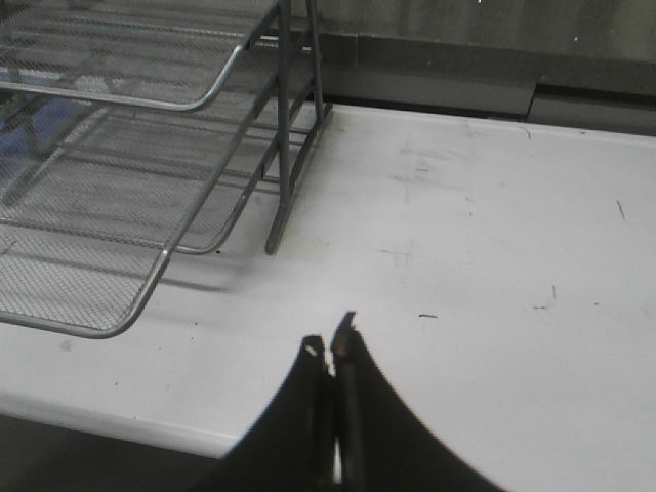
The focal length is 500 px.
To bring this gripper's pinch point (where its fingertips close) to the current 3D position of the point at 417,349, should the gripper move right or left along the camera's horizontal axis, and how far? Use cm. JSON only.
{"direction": "right", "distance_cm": 7.0}

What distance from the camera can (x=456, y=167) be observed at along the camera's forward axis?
58.2 cm

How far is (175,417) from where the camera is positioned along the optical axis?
0.35 m

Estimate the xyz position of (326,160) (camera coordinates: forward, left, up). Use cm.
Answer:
(59.1, -0.2, 8.7)

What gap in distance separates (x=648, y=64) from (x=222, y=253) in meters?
0.51

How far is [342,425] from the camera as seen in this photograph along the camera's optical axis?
3.42 inches

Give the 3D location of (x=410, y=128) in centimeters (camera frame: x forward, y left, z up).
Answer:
(64.4, -10.9, 13.5)

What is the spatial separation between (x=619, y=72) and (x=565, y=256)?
0.839 ft

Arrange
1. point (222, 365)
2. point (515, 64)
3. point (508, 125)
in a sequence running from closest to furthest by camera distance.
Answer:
point (222, 365) < point (515, 64) < point (508, 125)

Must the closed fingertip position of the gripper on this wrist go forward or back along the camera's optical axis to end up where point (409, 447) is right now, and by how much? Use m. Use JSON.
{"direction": "back", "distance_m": 0.046}

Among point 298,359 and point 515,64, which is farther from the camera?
point 515,64

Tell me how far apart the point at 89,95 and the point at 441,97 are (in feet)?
1.43

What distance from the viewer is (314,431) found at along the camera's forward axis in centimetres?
7.7

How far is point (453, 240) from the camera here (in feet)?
1.61

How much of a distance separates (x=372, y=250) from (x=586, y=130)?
1.176ft

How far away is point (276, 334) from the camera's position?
0.41 meters

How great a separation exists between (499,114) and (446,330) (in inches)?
14.15

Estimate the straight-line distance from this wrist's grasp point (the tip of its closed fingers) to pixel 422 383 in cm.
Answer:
27.9

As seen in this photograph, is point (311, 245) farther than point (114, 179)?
No

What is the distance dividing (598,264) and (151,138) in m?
0.50

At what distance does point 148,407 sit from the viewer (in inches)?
14.12

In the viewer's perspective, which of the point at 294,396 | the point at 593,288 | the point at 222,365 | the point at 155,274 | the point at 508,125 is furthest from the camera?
the point at 508,125

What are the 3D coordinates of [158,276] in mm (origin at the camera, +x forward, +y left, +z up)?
(324, 106, -27)

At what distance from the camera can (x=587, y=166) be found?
585 mm

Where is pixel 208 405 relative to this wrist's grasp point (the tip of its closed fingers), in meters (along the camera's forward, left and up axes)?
(0.244, 0.085, -0.090)

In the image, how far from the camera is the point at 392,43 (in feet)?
2.01

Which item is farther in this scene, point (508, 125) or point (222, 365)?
point (508, 125)
